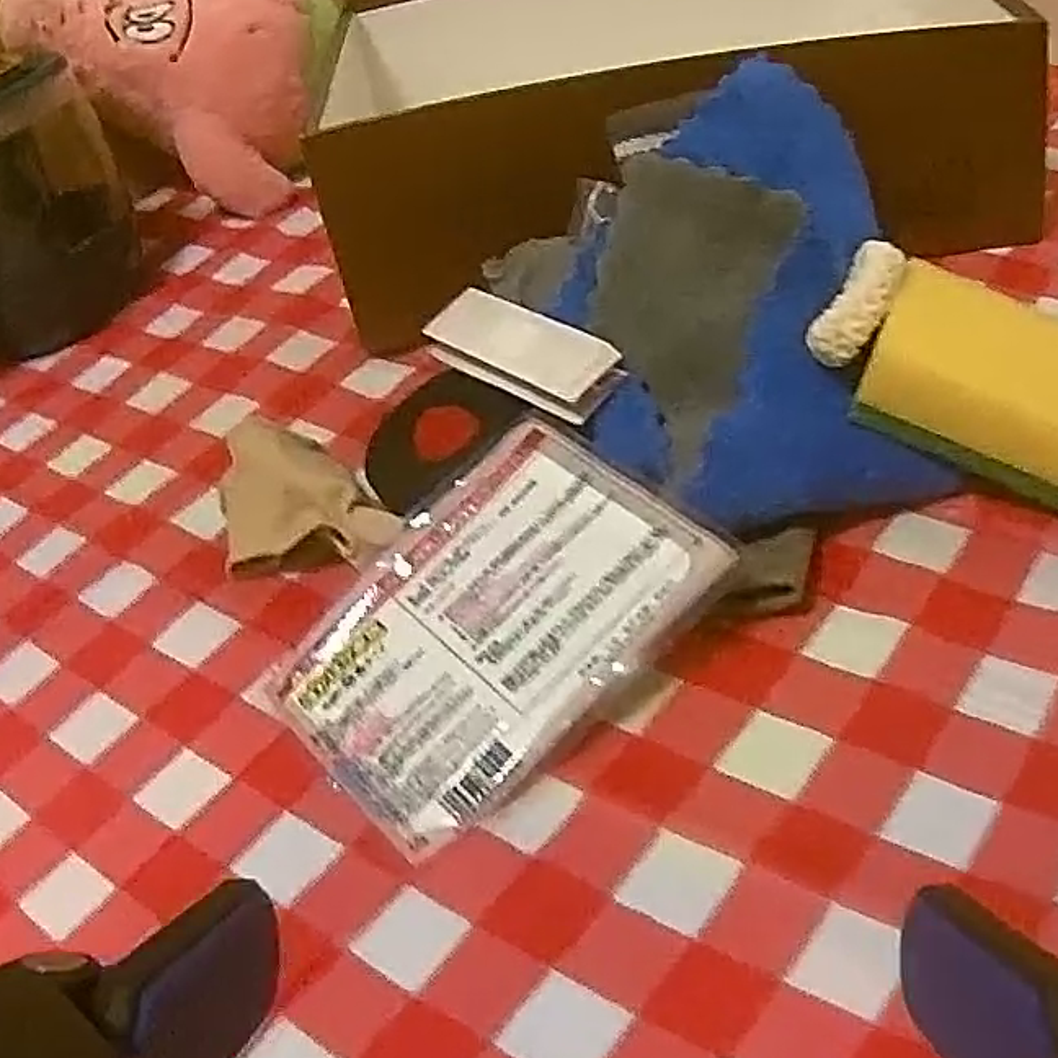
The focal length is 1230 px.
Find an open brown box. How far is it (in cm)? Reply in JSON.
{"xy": [949, 134], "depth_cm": 51.4}
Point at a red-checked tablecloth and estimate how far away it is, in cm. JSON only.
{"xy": [7, 693], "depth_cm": 44.0}
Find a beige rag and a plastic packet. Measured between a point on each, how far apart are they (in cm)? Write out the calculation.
Beige rag: at (286, 506), depth ≈ 45.2 cm
Plastic packet: at (503, 631), depth ≈ 39.4 cm
Offset in the image plane ≈ 9.8 cm
Depth offset = 45.2 − 39.4 = 5.8 cm
Distance = √(offset in the image plane² + depth offset²) = √(9.8² + 5.8²) = 11.4 cm
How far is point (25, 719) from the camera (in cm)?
42.7
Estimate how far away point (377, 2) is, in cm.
66.9
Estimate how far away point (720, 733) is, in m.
0.38
